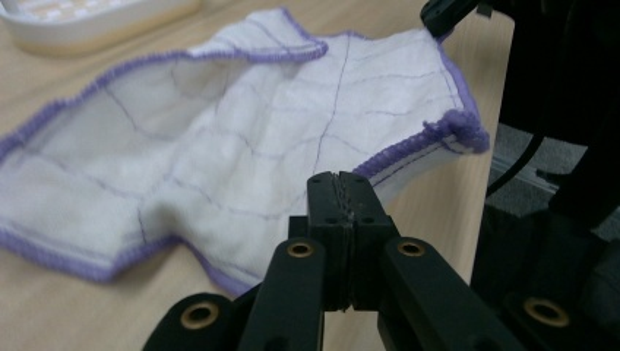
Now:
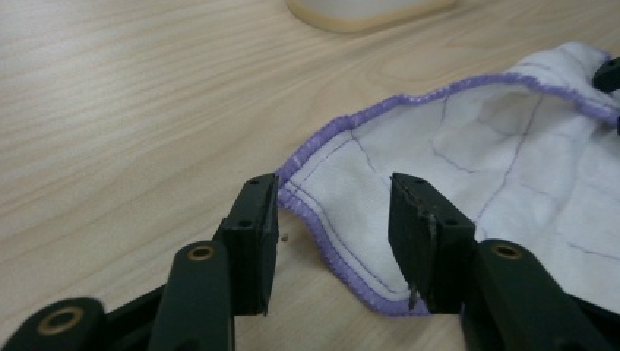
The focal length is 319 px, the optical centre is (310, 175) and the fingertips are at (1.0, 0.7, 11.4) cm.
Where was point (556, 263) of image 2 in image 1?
[259, 178]
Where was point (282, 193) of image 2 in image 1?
out of view
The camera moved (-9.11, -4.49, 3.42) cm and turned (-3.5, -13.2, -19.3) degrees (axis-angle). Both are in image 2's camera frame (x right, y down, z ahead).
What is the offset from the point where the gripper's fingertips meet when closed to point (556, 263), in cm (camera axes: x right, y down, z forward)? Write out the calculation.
Match in image 1: (259, 178)
Lens distortion: small
Corrected for the turn = (259, 178) rotated by (3.5, 13.2, 19.3) degrees = (337, 154)
Disparity in x = 337 - 556 = -219 px
Pixels from centre = 337 - 310 = 27 px
Depth = (focal length * move right - pixels from centre * move ahead) / disparity = (319 * (-9.11) - 27 * 3.42) / (-219) = (-2906.09 - 92.34) / (-219) = -2998.43 / (-219) = 13.7 cm
Right of the camera = (x - centre x) * depth / focal length = (556 - 310) * 13.7 / 319 = 10.6 cm
Down from the camera = (y - centre y) * depth / focal length = (263 - 175) * 13.7 / 319 = 3.8 cm
From the fingertips = (right, down, depth) - fingertips = (10.6, 3.8, 13.7) - (1.0, 0.7, 11.4) = (9.6, 3.1, 2.3) cm
Would the fingertips close on that exact spot? no
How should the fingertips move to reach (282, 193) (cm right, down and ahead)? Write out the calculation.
Match in image 1: out of view, so can't triangulate
Depth by eye: about 11.5 cm
Right of the camera = (x - centre x) * depth / focal length = (282 - 310) * 11.5 / 319 = -1.0 cm
Down from the camera = (y - centre y) * depth / focal length = (193 - 175) * 11.5 / 319 = 0.6 cm
From the fingertips = (right, down, depth) - fingertips = (-1.0, 0.6, 11.5) - (1.0, 0.7, 11.4) = (-2.0, -0.1, 0.1) cm
Would the fingertips close on that exact spot? yes
